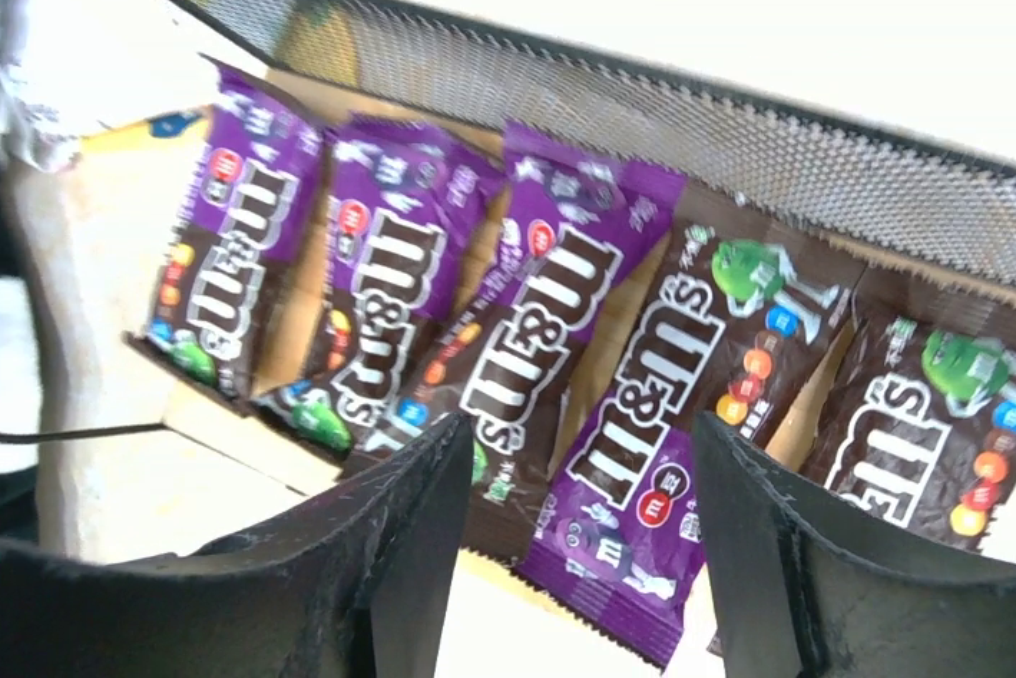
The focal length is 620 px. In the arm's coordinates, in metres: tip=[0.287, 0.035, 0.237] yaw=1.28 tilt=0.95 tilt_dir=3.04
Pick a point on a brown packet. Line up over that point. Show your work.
Brown packet: at (957, 363)
Spot straight below the gripper: (617, 413)
Gap right in the picture ~ 0.093 m
Gap up in the picture ~ 0.014 m
Picture right, in the arm's axes = (cos(yaw), sin(yaw)) = (cos(1.28), sin(1.28)) = (0.287, 0.958)
Picture up, in the arm's axes = (-sin(yaw), cos(yaw)) = (-0.958, 0.287)
Move = gap right * picture right + gap up * picture up = 0.093 * (0.287, 0.958) + 0.014 * (-0.958, 0.287) = (0.013, 0.093) m
Goal = tip + move = (0.287, 0.035) + (0.013, 0.093) = (0.300, 0.128) m
Length of the move = sqrt(0.013**2 + 0.093**2) = 0.094 m
Lined up to begin with (within 0.02 m)? 0.094 >= 0.02, so no
